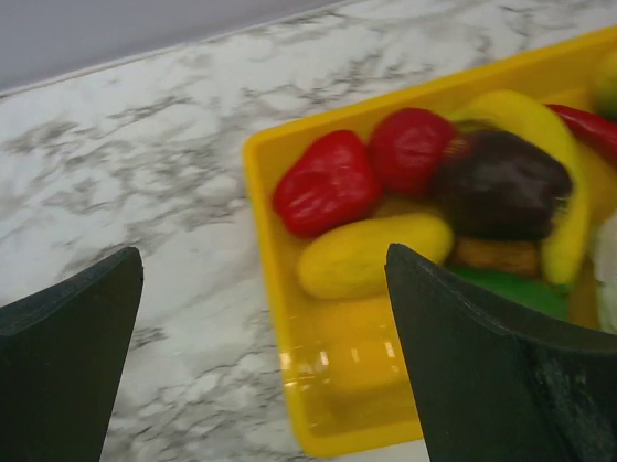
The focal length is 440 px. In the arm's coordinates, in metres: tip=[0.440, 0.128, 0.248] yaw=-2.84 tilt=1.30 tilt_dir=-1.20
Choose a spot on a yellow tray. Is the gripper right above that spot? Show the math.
Yellow tray: pixel (344, 374)
Where the gripper would land: (341, 334)
Gap right in the picture: about 0.001 m
Gap up in the picture: about -0.030 m
Picture right, in the arm's axes = (cos(yaw), sin(yaw)) = (cos(-2.84), sin(-2.84)) = (-0.955, -0.297)
Picture up, in the arm's axes = (-sin(yaw), cos(yaw)) = (0.297, -0.955)
Move = gap right * picture right + gap up * picture up = 0.001 * (-0.955, -0.297) + (-0.030) * (0.297, -0.955) = (-0.010, 0.028) m
New position = tip + move = (0.440, 0.128) + (-0.010, 0.028) = (0.430, 0.156) m
Length of the move = sqrt((-0.010)^2 + 0.028^2) = 0.030 m
Lined up (within 0.02 m)? 0.030 >= 0.02, so no
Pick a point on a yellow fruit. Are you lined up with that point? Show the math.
Yellow fruit: pixel (341, 266)
Where the gripper would land: (341, 334)
Gap right in the picture: about 0.009 m
Gap up in the picture: about 0.042 m
Picture right, in the arm's axes = (cos(yaw), sin(yaw)) = (cos(-2.84), sin(-2.84)) = (-0.955, -0.297)
Picture up, in the arm's axes = (-sin(yaw), cos(yaw)) = (0.297, -0.955)
Move = gap right * picture right + gap up * picture up = 0.009 * (-0.955, -0.297) + 0.042 * (0.297, -0.955) = (0.004, -0.043) m
New position = tip + move = (0.440, 0.128) + (0.004, -0.043) = (0.444, 0.085) m
Length of the move = sqrt(0.004^2 + (-0.043)^2) = 0.043 m
Lined up (within 0.02 m)? 0.043 >= 0.02, so no
